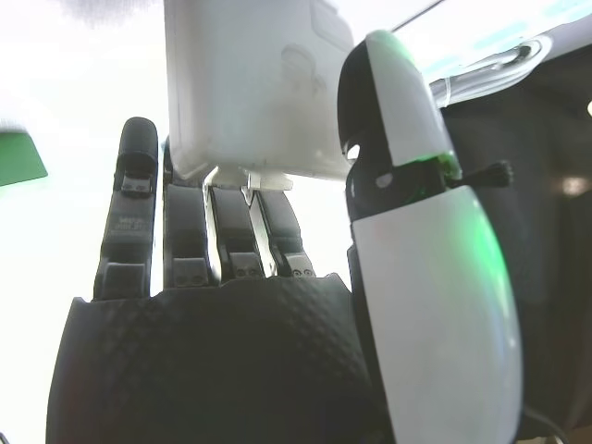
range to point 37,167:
19.6 cm.
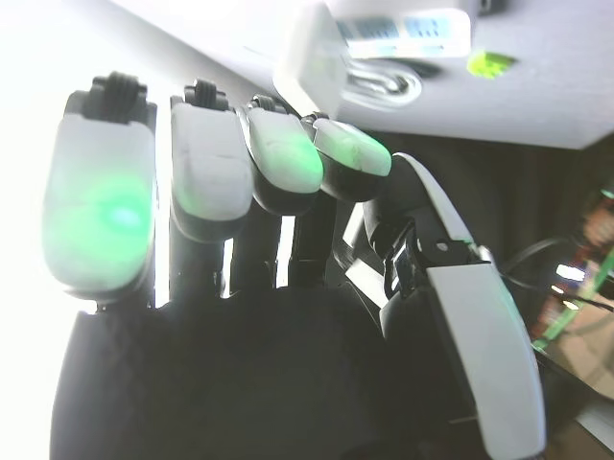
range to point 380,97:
44.3 cm.
